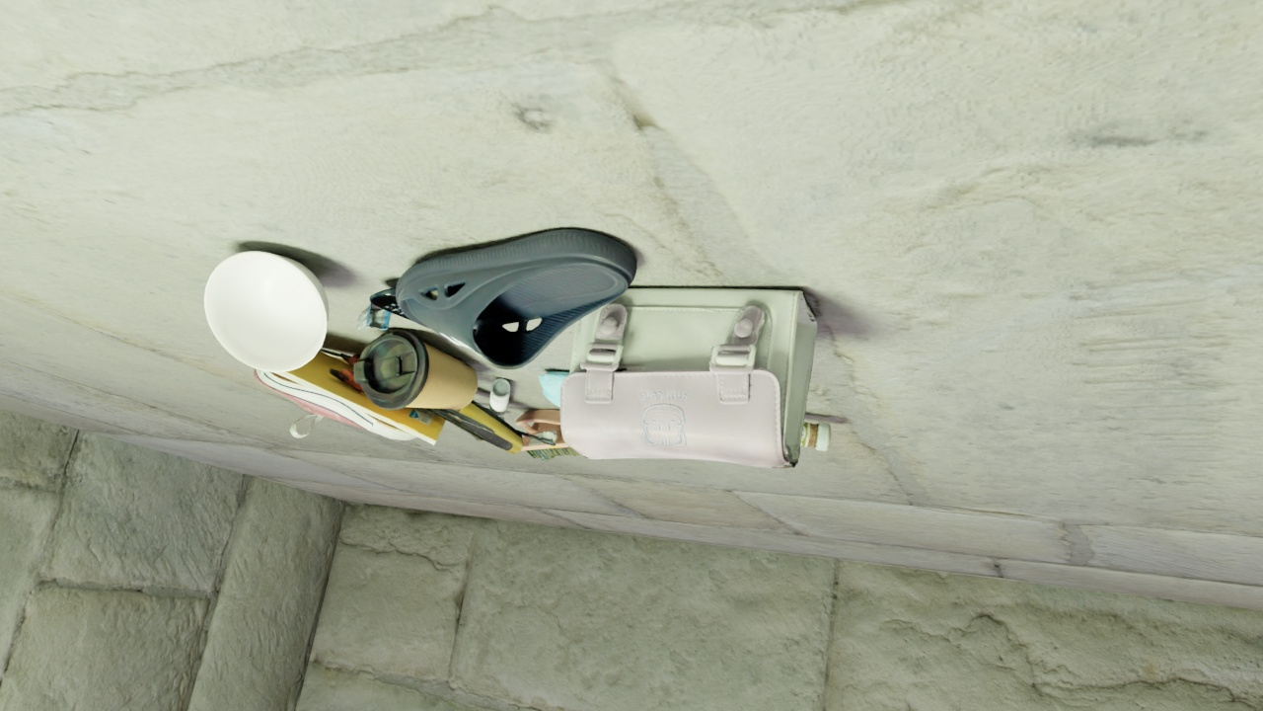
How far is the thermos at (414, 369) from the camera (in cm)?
107.0
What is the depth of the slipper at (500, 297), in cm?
77.0
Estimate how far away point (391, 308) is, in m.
0.893
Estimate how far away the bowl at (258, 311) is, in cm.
86.6
